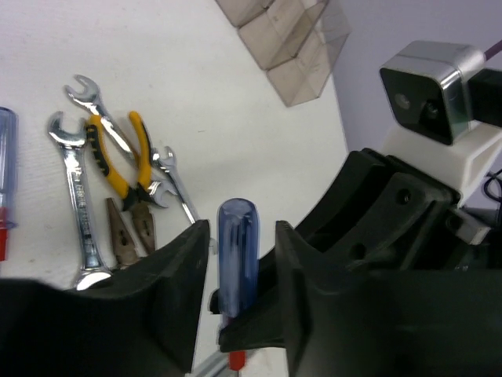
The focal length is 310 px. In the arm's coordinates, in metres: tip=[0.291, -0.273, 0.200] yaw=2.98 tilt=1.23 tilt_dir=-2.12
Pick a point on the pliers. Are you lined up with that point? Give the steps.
Pliers: pixel (135, 198)
Going straight down, the gripper lands at: (240, 226)
Gap right in the picture ~ 0.035 m, ignoring height (the point only appears left of the landing spot because of the viewpoint)
Gap up in the picture ~ 0.039 m
Picture right, in the arm's axes = (cos(yaw), sin(yaw)) = (cos(2.98), sin(2.98)) = (-0.987, 0.161)
Picture up, in the arm's axes = (-sin(yaw), cos(yaw)) = (-0.161, -0.987)
Move = gap right * picture right + gap up * picture up = 0.035 * (-0.987, 0.161) + 0.039 * (-0.161, -0.987) = (-0.041, -0.033) m
Target = tip + move = (0.291, -0.273) + (-0.041, -0.033) = (0.250, -0.306) m
Length of the move = sqrt((-0.041)**2 + (-0.033)**2) = 0.053 m
Lined up (within 0.02 m)? 0.053 >= 0.02, so no
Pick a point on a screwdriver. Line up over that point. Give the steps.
Screwdriver: pixel (238, 214)
Going straight down, the gripper lands at: (240, 226)
Gap right in the picture ~ -0.003 m
Gap up in the picture ~ 0.006 m
Picture right, in the arm's axes = (cos(yaw), sin(yaw)) = (cos(2.98), sin(2.98)) = (-0.987, 0.161)
Picture up, in the arm's axes = (-sin(yaw), cos(yaw)) = (-0.161, -0.987)
Move = gap right * picture right + gap up * picture up = -0.003 * (-0.987, 0.161) + 0.006 * (-0.161, -0.987) = (0.002, -0.006) m
Target = tip + move = (0.291, -0.273) + (0.002, -0.006) = (0.293, -0.279) m
Length of the move = sqrt(0.002**2 + (-0.006)**2) = 0.006 m
Lined up to begin with (within 0.02 m)? 0.006 < 0.02, so yes
